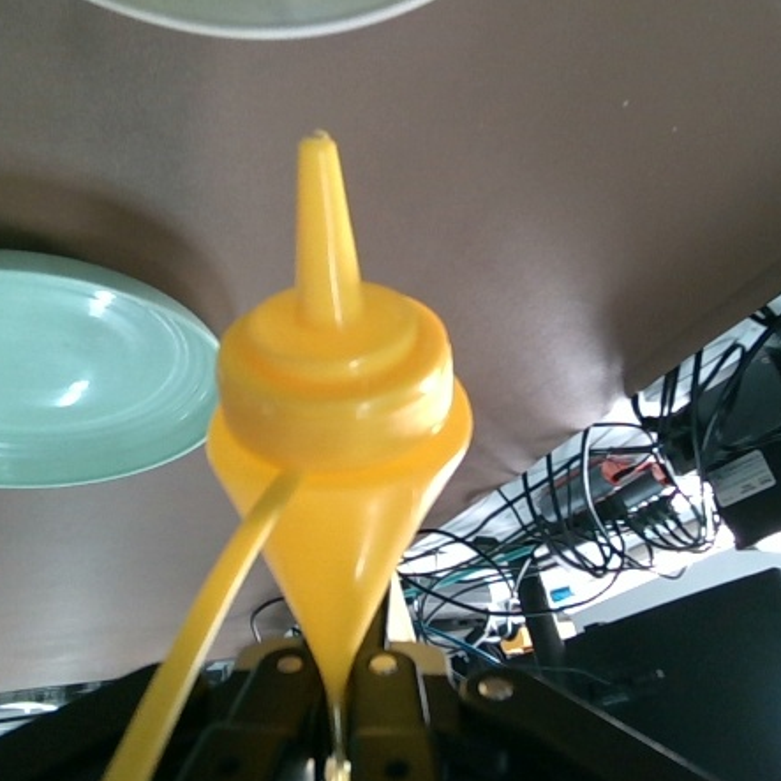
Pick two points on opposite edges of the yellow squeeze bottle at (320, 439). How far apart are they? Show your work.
Physical span ≈ 4.0 cm
Edges: (221, 400), (440, 488)
Span in the image = √((440 - 221)² + (488 - 400)²) = 236 px
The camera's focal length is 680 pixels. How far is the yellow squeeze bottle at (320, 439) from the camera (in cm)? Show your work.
Distance = focal length · physical span / span in the image = 680 · 4.0 / 236 = 11.5 cm
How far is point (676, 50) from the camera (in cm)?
26.8
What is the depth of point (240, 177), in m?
0.28
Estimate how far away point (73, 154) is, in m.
0.25
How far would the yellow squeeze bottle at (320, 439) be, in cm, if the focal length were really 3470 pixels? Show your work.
Distance = focal length · physical span / span in the image = 3470 · 4.0 / 236 = 58.8 cm
